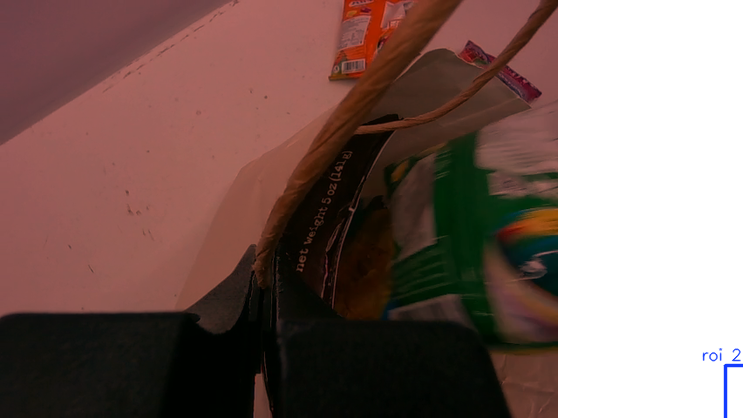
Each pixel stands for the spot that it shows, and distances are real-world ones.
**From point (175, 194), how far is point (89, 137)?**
about 17.7cm

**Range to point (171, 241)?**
about 46.6cm

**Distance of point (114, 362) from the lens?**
about 3.2cm

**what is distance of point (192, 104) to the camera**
about 53.8cm

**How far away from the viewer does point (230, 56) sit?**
about 56.5cm

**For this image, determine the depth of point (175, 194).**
about 48.8cm

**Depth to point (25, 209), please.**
about 49.1cm

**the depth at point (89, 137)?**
about 52.6cm

